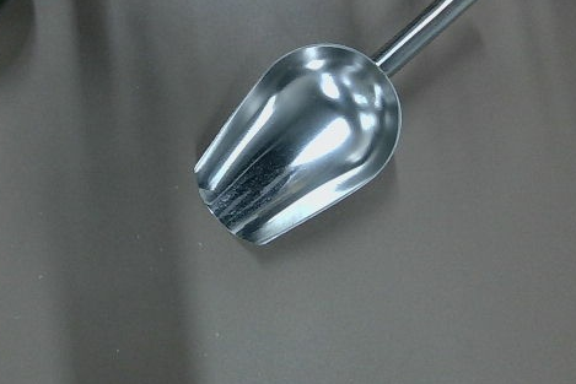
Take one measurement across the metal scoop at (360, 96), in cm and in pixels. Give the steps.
Physical size ≈ 7.9 cm
Endpoints: (310, 46), (398, 134)
Size in the image = √((398 - 310)² + (134 - 46)²) = 124 px
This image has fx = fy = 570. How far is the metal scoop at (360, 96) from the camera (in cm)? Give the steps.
Distance from the camera = focal length · physical size / size in the image = 570 · 7.9 / 124 = 36.3 cm
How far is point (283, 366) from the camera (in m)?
0.39
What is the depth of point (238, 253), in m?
0.40
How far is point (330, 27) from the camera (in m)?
0.41
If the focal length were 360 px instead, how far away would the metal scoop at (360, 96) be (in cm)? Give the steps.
Distance from the camera = focal length · physical size / size in the image = 360 · 7.9 / 124 = 22.9 cm
